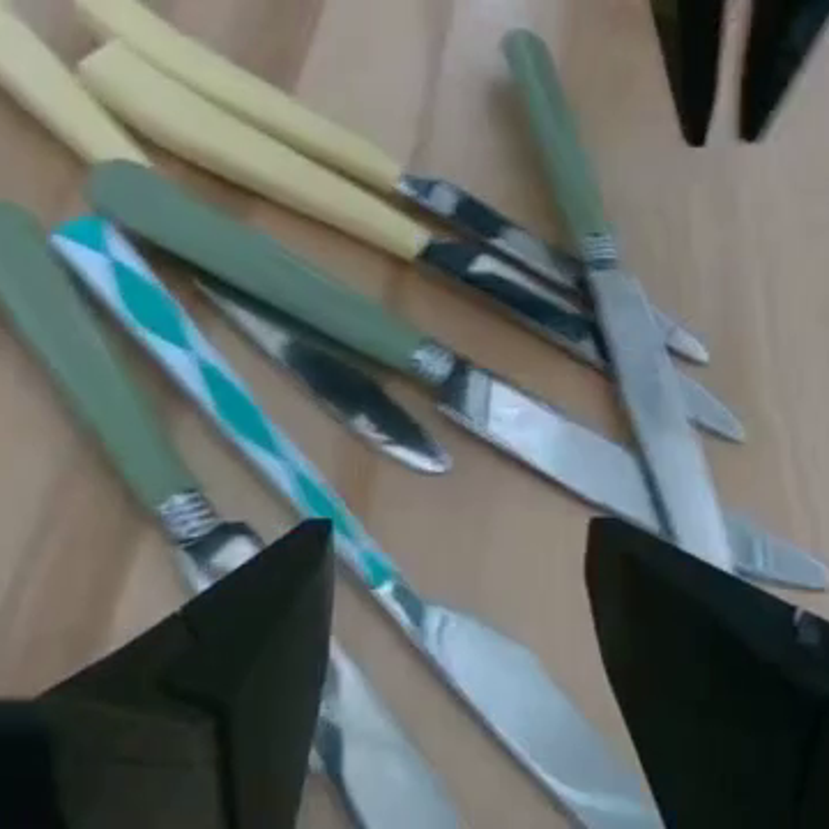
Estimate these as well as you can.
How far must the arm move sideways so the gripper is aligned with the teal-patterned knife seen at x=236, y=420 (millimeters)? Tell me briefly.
47 millimetres to the left.
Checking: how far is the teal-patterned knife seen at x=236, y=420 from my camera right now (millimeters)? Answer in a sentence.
It's roughly 173 millimetres from the lens.
